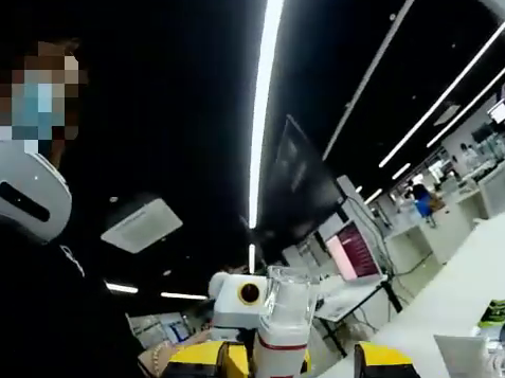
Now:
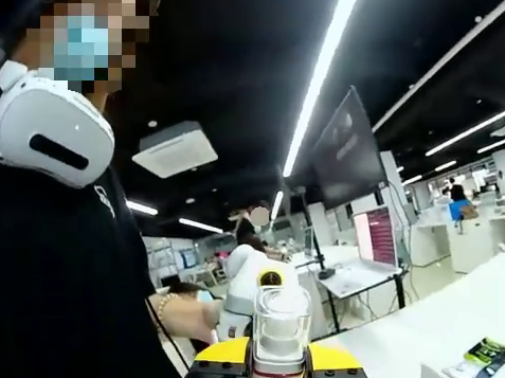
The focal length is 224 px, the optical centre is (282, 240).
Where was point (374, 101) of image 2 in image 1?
[315, 129]
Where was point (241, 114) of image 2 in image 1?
[196, 176]
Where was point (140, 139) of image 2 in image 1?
[105, 218]
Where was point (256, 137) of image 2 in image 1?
[215, 195]
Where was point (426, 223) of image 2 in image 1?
[399, 231]
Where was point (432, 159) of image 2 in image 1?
[386, 169]
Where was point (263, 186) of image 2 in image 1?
[233, 244]
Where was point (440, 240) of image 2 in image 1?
[418, 242]
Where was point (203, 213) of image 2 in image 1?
[183, 283]
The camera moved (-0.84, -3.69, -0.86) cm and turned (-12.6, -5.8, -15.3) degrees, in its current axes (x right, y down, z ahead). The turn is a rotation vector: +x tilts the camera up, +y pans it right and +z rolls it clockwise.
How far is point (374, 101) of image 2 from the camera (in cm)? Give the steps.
In image 1: (315, 129)
Lens distortion: too large to triangulate
Estimated depth ≈ 271.7 cm
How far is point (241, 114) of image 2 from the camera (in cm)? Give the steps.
In image 1: (196, 176)
Lens distortion: too large to triangulate
Estimated depth ≈ 261.7 cm
